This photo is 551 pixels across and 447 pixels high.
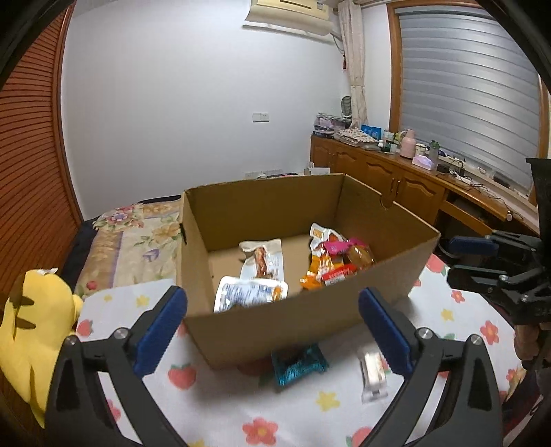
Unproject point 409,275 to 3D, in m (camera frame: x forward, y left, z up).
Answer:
(0.227, -0.174, -0.060)

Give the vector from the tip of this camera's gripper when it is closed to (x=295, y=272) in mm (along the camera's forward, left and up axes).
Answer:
(200, -34, -36)

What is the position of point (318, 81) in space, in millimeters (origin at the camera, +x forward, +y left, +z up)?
(1832, -478, 1570)

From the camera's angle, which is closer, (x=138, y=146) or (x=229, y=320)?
(x=229, y=320)

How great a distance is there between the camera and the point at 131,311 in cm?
24.2

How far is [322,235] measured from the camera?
1.298 ft

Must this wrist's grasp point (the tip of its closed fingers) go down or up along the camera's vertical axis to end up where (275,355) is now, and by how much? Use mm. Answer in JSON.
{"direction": "down", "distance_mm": 100}

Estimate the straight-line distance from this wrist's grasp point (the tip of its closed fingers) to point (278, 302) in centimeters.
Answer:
2.0

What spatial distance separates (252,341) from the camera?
0.542 feet

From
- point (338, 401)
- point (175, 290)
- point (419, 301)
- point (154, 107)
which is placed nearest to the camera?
point (175, 290)

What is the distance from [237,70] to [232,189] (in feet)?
5.956

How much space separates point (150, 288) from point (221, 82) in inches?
73.84

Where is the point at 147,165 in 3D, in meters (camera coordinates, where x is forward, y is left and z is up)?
(1.612, 1.140, 0.569)

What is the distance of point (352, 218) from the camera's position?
0.385 meters

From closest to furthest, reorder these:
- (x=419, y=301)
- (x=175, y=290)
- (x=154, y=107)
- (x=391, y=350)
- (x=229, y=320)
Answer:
(x=391, y=350)
(x=175, y=290)
(x=229, y=320)
(x=419, y=301)
(x=154, y=107)

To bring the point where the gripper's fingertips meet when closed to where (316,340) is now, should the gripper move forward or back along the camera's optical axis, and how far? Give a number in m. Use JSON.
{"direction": "forward", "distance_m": 0.086}

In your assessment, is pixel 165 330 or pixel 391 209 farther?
pixel 391 209

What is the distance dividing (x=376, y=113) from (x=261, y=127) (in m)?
1.156

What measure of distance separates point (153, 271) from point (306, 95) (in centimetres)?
210.7

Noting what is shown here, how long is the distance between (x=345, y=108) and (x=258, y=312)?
8.060 ft

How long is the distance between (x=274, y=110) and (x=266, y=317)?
209.6 centimetres

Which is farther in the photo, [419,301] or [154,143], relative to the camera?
[154,143]

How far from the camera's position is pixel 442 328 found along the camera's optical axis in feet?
0.708

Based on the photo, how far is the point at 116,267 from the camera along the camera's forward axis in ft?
1.997

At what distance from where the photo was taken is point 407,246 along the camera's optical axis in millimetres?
270

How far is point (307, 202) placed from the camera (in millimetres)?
393

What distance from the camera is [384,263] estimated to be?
0.171 m
